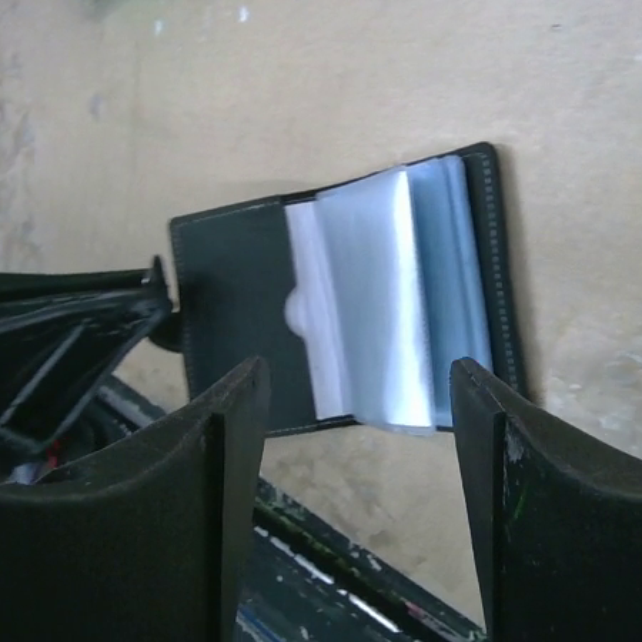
### The wallet at <368, 281>: still ahead of the fingertips after they advance 4 centimeters in the direction they face? Format: JSON
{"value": true}

### Which way is the card holder at <234, 251> from the fingertips, left or right, and how far? Report lengths in centimetres. Format: JSON Count right as positive.
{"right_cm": -5.6}

### lateral offset of the wallet at <368, 281> from the gripper fingers? Report lengths in centimetres. Format: JSON Positive means right.
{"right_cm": 0.3}

### how far in front of the tool tip is the card holder at <234, 251>, along the approach
Report lengths in centimetres. Format: JSON
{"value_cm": 9.6}

